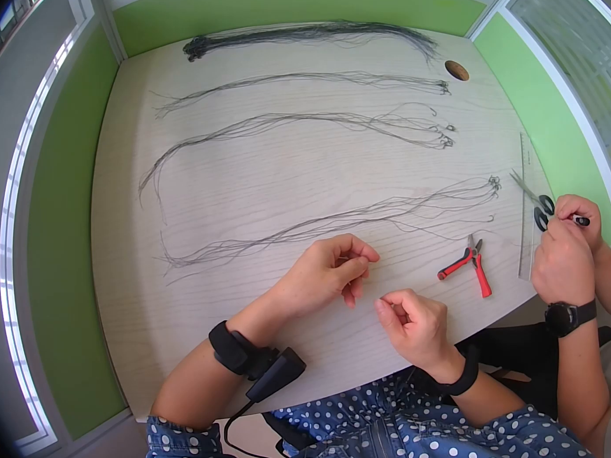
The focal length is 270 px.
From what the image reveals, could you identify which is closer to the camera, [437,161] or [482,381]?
[482,381]

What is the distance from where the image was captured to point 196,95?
1.147 feet

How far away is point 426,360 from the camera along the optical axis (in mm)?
253

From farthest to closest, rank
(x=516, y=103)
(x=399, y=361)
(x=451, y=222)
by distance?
(x=516, y=103), (x=451, y=222), (x=399, y=361)

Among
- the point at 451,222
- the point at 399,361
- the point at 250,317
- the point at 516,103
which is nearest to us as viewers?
the point at 250,317

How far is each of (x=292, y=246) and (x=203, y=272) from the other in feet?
0.367

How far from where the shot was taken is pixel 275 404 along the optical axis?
27.0 cm

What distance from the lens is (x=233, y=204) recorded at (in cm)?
31.9

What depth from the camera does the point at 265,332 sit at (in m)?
0.242

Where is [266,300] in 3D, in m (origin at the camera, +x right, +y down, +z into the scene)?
(-0.038, 0.066, 0.244)

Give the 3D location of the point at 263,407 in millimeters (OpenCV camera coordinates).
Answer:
(-61, 208, 267)

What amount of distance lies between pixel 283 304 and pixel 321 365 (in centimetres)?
10.8

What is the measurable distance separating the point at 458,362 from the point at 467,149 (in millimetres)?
329

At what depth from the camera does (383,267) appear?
318 millimetres

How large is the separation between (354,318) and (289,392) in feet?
0.394

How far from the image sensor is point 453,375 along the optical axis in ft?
0.814

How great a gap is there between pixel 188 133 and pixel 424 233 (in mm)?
351

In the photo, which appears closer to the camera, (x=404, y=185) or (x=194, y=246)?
(x=194, y=246)

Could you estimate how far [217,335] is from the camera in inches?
9.21

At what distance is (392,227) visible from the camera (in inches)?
12.95

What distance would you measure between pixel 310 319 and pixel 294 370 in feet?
0.228

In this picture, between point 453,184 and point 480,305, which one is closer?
point 480,305

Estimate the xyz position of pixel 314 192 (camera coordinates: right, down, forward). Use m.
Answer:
(0.011, -0.045, 0.333)
